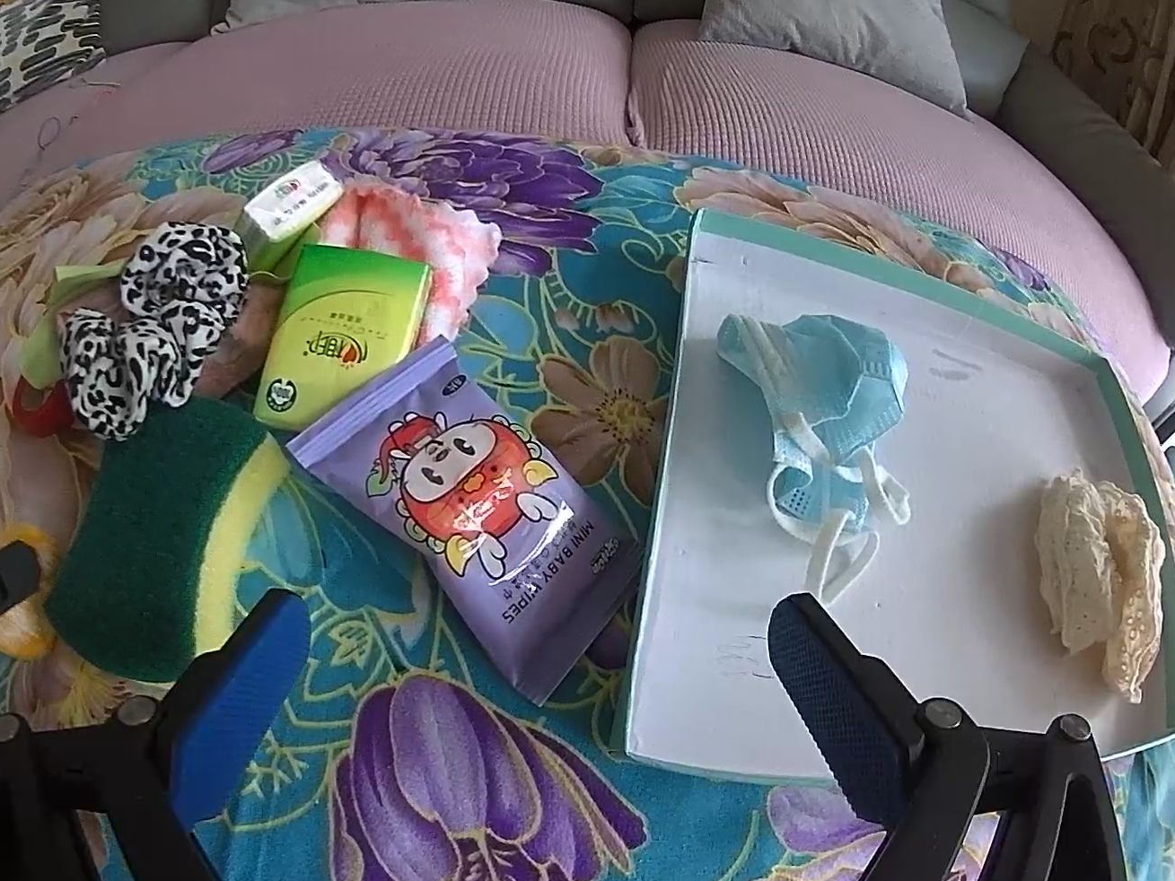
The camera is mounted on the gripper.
Work out how far the purple wipes pack is from the camera's viewpoint.
A: 225 mm
B: 151 mm
B
Actual length of the purple wipes pack, please.
A: 100 mm
B: 44 mm
C: 66 mm
D: 29 mm
A
What depth would a depth sensor at the camera report for the white tray?
A: 265 mm
B: 150 mm
C: 467 mm
D: 823 mm
B
Tell me the distance between the purple wipes pack located at x=532, y=562 and the white tray located at x=956, y=614.
A: 303 mm
B: 582 mm
C: 1119 mm
D: 157 mm
D
